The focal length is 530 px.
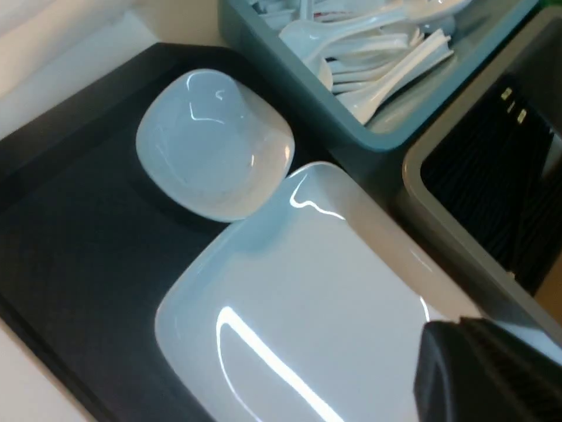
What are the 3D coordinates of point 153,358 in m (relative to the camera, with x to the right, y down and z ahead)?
(-0.100, 0.115, 0.409)

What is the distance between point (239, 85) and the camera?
48.2 centimetres

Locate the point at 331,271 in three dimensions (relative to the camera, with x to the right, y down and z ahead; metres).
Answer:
(0.045, 0.055, 0.479)

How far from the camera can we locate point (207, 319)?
16.92 inches

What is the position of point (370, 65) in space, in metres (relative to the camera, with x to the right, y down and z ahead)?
(0.088, -0.142, 0.529)

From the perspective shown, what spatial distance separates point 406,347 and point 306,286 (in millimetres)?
107

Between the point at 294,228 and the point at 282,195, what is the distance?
33 mm

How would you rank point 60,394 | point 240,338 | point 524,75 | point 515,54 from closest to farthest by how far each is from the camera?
point 60,394 < point 240,338 < point 515,54 < point 524,75

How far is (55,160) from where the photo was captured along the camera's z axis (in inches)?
16.58

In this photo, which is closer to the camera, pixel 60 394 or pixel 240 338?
pixel 60 394

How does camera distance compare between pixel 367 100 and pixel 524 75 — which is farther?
pixel 524 75

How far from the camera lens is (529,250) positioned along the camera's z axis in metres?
0.556

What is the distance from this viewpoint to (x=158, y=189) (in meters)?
0.452

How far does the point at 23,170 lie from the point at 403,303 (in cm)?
34.2

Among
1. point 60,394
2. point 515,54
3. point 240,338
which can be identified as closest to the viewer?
point 60,394

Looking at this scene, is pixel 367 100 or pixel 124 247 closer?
pixel 124 247

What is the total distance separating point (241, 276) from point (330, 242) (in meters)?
0.091

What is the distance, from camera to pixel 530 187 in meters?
0.581

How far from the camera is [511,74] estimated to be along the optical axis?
606mm

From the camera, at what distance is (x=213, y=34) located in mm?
518

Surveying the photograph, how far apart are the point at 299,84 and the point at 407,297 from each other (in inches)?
8.63

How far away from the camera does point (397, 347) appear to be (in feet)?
1.567

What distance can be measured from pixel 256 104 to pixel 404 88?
0.156 m
